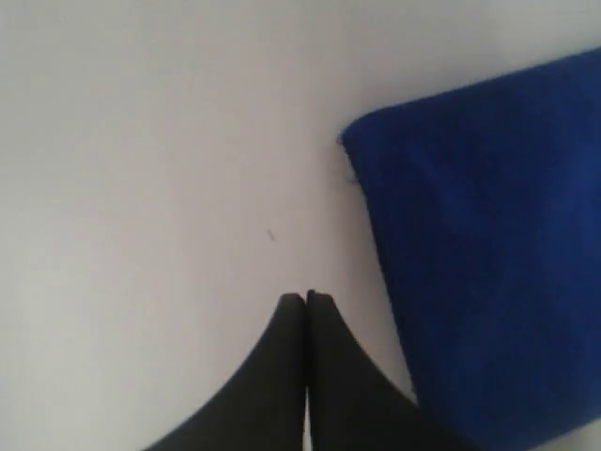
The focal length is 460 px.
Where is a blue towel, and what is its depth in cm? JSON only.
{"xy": [479, 176], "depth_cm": 22.2}
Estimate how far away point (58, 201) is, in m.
0.21
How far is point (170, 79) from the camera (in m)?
0.22
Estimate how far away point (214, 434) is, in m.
0.06
